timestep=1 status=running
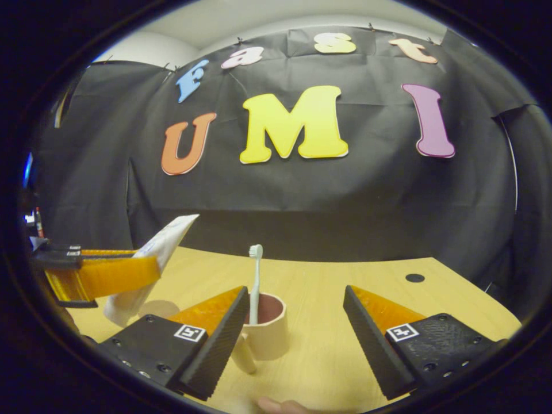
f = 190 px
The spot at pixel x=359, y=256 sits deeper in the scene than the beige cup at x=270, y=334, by 34 cm.
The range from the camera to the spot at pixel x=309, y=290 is 36 cm.
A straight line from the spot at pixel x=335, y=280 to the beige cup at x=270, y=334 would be 28 cm long.
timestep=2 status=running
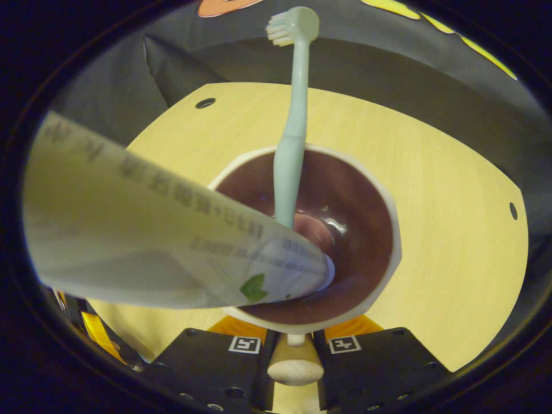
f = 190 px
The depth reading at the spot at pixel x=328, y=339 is 6 cm.
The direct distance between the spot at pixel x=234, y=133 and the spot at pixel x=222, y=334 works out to 31 cm.
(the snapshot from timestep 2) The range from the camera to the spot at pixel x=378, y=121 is 27 cm.
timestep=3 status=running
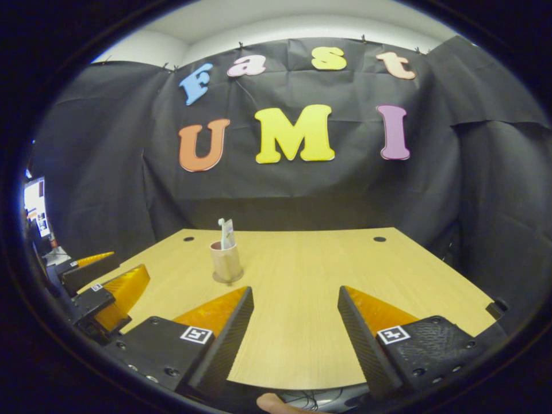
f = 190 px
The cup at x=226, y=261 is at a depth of 44 cm.
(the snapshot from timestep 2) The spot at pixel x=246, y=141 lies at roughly 27 cm from the camera.
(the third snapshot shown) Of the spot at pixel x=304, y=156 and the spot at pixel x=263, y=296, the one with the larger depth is the spot at pixel x=304, y=156.
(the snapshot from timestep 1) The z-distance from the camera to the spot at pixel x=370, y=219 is 47 cm.
